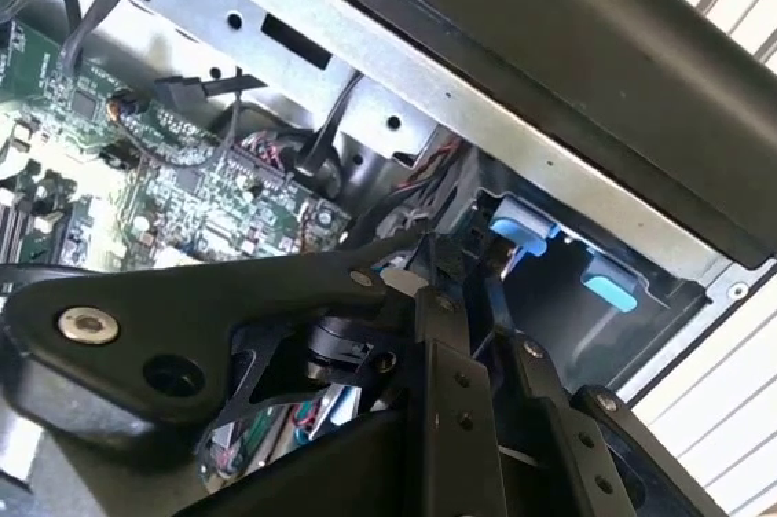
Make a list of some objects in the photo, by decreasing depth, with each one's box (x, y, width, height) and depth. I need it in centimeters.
1. green circuit board: [0, 22, 348, 248]; 29.5 cm
2. black cable: [208, 102, 84, 33]; 27.8 cm
3. black cable: [114, 92, 127, 78]; 27.5 cm
4. black cable: [202, 74, 63, 24]; 24.2 cm
5. black cable: [293, 72, 70, 105]; 19.8 cm
6. blue plastic latch: [582, 256, 56, 58]; 15.0 cm
7. blue plastic latch: [490, 197, 66, 60]; 14.6 cm

